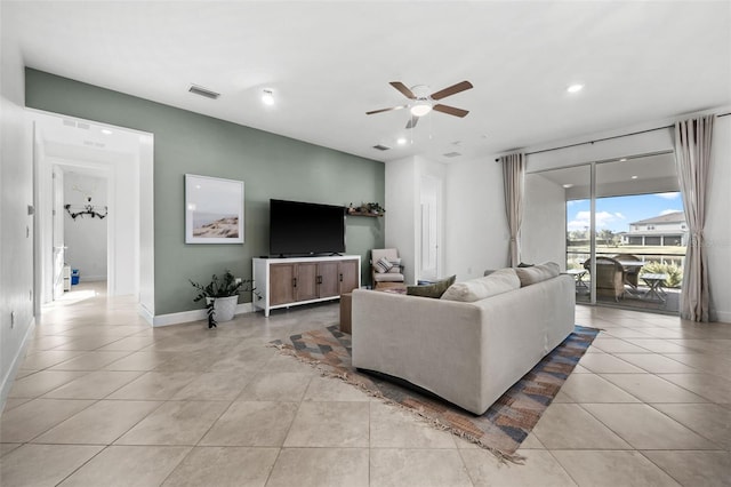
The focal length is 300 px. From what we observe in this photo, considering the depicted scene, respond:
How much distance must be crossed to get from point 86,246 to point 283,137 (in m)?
6.82

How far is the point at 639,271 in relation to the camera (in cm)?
493

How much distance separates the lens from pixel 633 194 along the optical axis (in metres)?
4.94

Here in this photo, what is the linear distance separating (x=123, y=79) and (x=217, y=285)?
2673mm

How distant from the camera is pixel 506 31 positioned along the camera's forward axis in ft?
8.43

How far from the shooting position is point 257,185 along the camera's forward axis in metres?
4.87

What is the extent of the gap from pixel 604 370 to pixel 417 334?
1.78 meters

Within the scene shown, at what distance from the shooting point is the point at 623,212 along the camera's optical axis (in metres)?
5.03

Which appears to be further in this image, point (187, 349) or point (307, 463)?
point (187, 349)

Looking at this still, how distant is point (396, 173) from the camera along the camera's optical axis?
264 inches

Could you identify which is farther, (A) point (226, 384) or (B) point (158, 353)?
(B) point (158, 353)

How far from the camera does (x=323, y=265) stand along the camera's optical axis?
16.8ft

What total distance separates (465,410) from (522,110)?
393 centimetres

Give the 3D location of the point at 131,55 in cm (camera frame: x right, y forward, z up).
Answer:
(-224, 291, 180)

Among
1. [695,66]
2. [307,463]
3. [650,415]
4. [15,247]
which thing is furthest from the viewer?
[695,66]

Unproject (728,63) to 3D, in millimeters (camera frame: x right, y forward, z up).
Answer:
(3648, 3061, 1809)

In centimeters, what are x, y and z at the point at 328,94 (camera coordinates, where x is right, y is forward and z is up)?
(-45, 370, 181)

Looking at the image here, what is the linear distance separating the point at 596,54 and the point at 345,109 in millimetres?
2756

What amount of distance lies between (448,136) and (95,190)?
9.03 metres

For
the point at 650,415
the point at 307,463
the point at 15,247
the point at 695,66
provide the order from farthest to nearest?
1. the point at 695,66
2. the point at 15,247
3. the point at 650,415
4. the point at 307,463

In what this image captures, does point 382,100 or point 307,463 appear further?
point 382,100

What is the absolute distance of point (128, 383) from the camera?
2342 millimetres

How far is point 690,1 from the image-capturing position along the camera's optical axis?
2.28 meters
